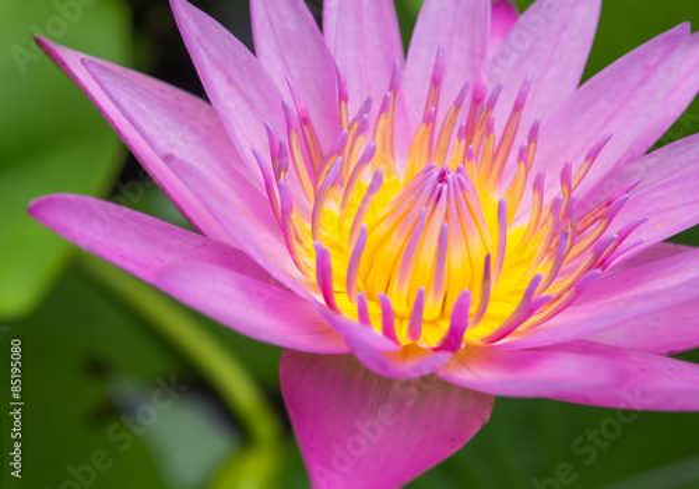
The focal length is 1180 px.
Q1. The outer pink petal at x=133, y=236 to the stamen at x=509, y=134, how far? Round it.
A1. 0.05 metres.

Q2. For my lab report, what is the width of the flower center disc? Round it.
A2. 0.04 metres.

